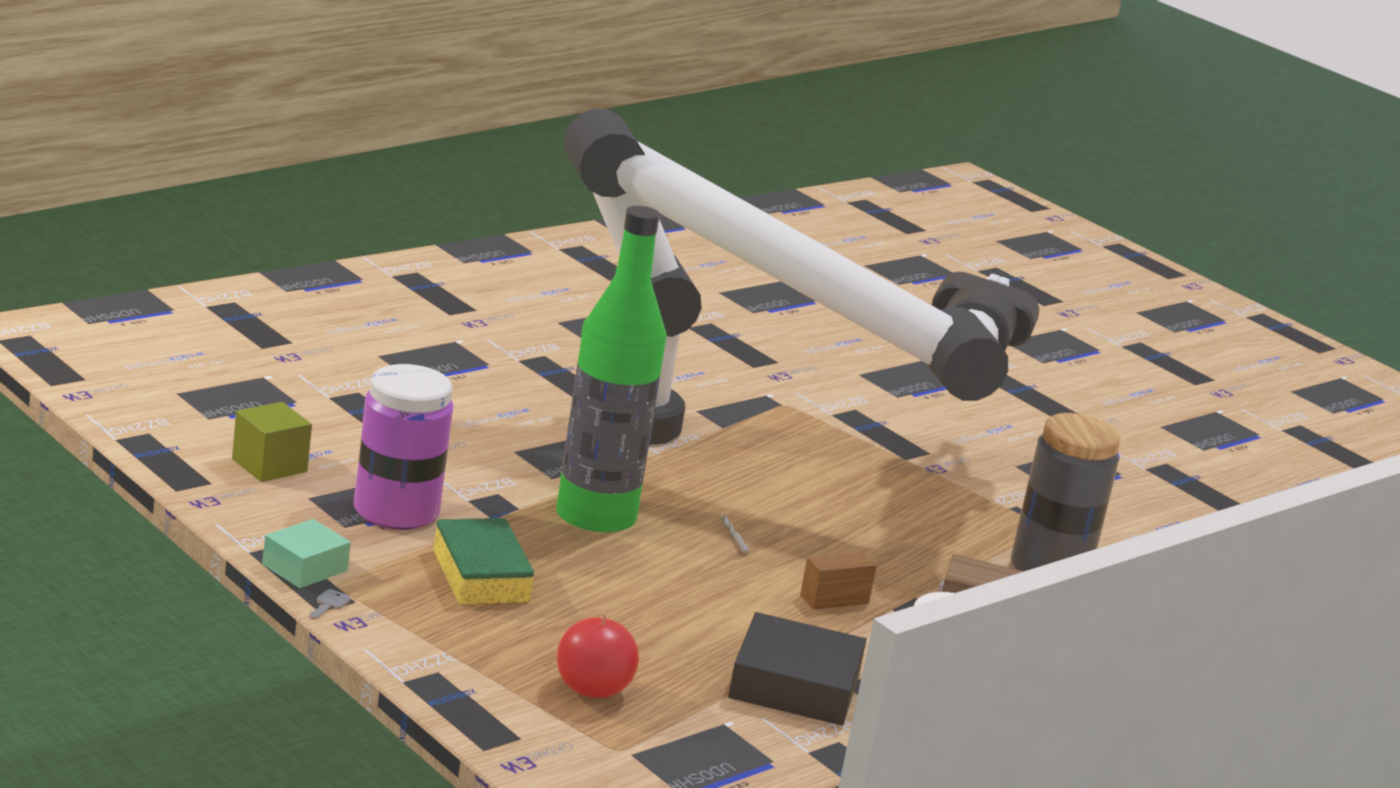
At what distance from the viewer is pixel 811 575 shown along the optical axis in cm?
226.6

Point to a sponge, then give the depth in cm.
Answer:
(483, 561), 218.9 cm

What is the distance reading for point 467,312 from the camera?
275.1cm

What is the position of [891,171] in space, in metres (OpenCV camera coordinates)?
(0.420, -0.488, 5.595)

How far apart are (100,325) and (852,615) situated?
2.773 ft

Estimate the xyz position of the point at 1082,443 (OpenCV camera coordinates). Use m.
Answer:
(0.347, 0.045, 2.317)

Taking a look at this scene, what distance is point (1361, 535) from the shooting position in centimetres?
190.5

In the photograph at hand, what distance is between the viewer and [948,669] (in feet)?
5.30

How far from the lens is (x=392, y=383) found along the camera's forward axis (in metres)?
2.25

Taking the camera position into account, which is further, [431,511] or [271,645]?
[271,645]

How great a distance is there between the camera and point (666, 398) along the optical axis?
8.298ft

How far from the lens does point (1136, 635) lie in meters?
1.75

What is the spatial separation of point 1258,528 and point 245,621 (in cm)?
195.6

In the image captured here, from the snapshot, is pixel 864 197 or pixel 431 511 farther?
pixel 864 197

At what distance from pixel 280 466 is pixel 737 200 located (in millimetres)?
487

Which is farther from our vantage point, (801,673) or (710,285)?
(710,285)

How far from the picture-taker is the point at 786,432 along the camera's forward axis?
2.60m

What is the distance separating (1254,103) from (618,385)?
4565 millimetres
